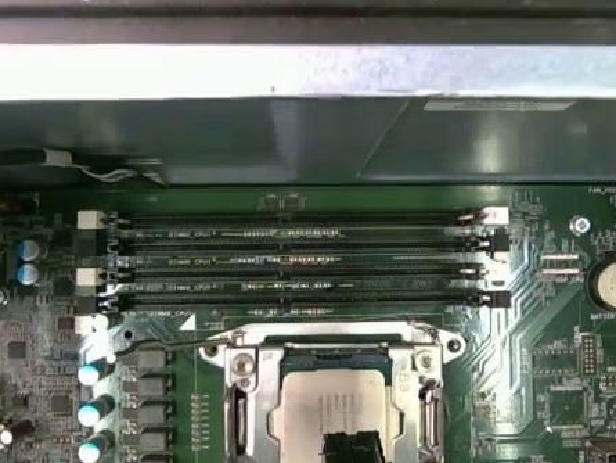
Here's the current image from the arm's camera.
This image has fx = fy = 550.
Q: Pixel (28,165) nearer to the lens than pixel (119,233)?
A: Yes
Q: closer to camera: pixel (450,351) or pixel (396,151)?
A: Pixel (396,151)
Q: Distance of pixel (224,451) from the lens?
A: 21 cm
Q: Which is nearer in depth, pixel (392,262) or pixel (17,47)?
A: Pixel (17,47)
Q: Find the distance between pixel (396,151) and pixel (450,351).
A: 9 cm
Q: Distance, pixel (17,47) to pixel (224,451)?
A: 18 cm
